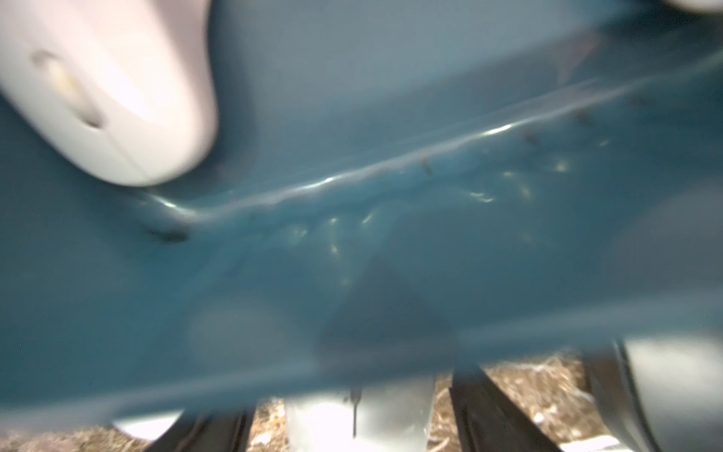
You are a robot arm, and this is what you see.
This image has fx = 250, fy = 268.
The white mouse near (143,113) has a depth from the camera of 63mm.
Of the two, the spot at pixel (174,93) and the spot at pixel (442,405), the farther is the spot at pixel (442,405).
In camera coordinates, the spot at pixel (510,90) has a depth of 77mm.
